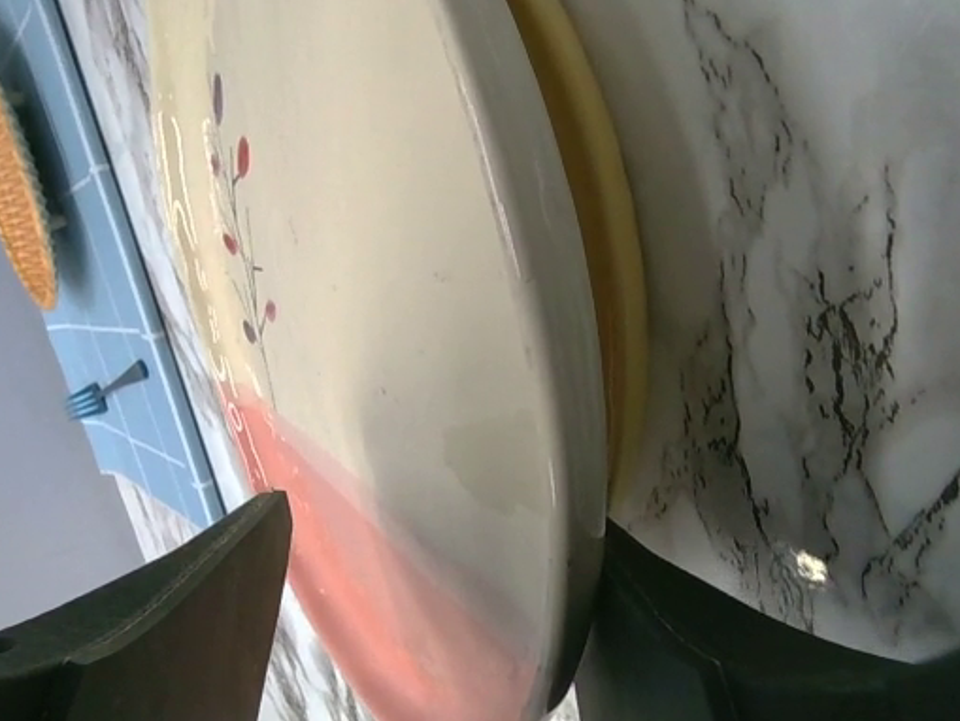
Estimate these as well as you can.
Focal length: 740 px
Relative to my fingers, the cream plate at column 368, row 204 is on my left.
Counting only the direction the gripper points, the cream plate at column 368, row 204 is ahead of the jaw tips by 50 millimetres.
